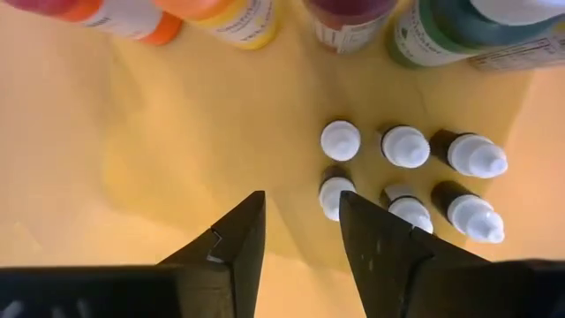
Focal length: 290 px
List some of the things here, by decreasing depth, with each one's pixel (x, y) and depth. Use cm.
1. small white-capped bottle: [335, 179], 13.7 cm
2. small white-capped bottle: [400, 200], 13.6 cm
3. orange paint bottle: [138, 19], 12.9 cm
4. small white-capped bottle: [470, 214], 12.3 cm
5. small white-capped bottle: [340, 140], 12.1 cm
6. small white-capped bottle: [404, 146], 11.7 cm
7. small white-capped bottle: [473, 155], 11.5 cm
8. green paint bottle: [431, 33], 9.0 cm

